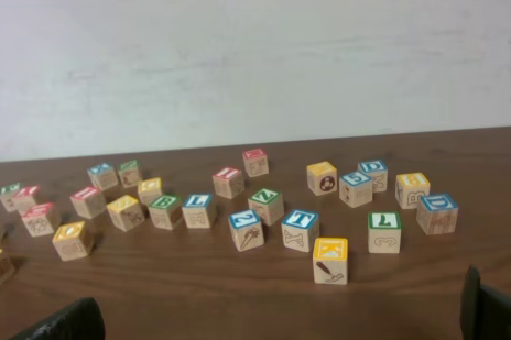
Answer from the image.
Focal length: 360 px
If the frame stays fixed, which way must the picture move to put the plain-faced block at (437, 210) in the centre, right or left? left
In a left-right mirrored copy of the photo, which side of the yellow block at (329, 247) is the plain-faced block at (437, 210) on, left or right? left
